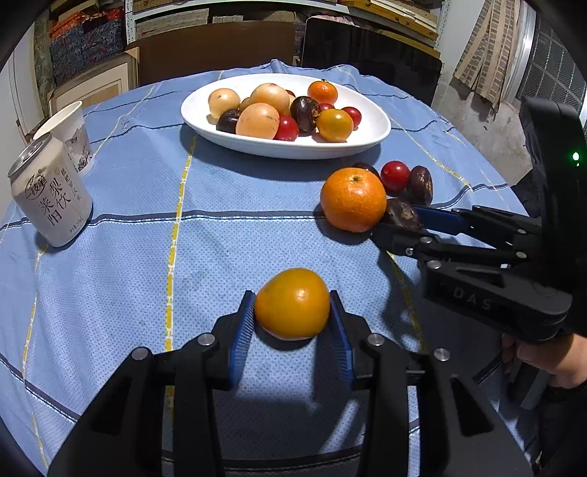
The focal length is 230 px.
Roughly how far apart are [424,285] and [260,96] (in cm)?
20.2

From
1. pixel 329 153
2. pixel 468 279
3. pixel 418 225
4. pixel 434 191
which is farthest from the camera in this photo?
pixel 434 191

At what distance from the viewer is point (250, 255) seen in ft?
0.478

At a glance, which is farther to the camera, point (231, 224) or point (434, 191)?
point (434, 191)

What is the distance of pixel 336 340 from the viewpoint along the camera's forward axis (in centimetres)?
9.0

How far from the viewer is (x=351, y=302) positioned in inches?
5.29

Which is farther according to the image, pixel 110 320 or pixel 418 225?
pixel 418 225

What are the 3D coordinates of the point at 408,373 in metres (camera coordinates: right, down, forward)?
(0.041, 0.045, 0.060)

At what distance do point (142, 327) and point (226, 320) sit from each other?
0.218 ft

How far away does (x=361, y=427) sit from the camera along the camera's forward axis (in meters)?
0.089

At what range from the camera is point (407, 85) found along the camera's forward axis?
1042 mm

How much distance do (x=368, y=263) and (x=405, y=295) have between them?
37mm

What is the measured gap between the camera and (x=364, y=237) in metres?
0.165

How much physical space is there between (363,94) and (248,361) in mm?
517

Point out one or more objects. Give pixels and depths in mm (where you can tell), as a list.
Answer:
- yellow-orange tomato (292,303): 96 mm
- paper cup (72,134)
- blue checked tablecloth (220,239): 149 mm
- large orange (353,200): 137 mm
- white oval plate (374,136)
- drink can (50,195)

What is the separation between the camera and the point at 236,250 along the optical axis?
14.6 centimetres

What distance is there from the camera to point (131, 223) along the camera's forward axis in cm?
14.8

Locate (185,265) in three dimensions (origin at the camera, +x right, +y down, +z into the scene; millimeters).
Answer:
(-68, 15, 135)
